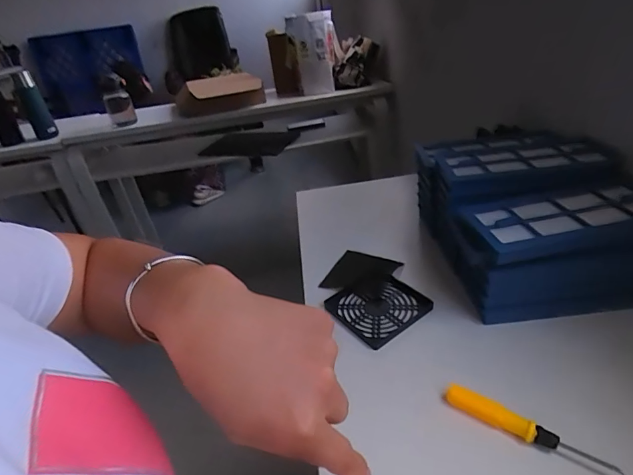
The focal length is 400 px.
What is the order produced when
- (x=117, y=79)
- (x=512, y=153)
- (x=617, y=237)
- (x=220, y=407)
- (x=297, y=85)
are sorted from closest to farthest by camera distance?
(x=220, y=407)
(x=617, y=237)
(x=512, y=153)
(x=117, y=79)
(x=297, y=85)

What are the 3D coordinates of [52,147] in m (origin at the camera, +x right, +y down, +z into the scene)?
(-0.909, -0.311, 1.389)

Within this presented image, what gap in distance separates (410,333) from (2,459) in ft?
1.197

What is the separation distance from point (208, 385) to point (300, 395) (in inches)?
1.98

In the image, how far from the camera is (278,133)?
5.354ft

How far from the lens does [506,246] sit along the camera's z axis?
38.2 cm

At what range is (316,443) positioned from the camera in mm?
212

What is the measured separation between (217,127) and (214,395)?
1.426 meters

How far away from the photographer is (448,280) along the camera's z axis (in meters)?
0.517

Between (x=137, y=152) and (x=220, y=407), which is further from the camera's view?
(x=137, y=152)

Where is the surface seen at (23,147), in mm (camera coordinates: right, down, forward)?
(-1030, -317, 1418)

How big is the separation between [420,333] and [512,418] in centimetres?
12.9

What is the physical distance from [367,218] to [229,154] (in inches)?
39.39

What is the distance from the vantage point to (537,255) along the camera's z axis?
15.19 inches

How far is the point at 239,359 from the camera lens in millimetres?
213

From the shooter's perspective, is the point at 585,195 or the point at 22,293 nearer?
the point at 22,293

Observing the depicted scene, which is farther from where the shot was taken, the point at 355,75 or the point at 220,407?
the point at 355,75

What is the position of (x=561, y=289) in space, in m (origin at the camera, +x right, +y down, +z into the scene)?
(0.263, 0.055, 0.423)

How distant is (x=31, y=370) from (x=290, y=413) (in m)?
0.141

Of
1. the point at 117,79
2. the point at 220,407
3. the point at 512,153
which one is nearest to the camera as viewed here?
the point at 220,407

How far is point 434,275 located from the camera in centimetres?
54.0

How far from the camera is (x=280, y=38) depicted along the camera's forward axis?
4.603 ft

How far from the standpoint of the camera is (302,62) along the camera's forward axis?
1.403 m
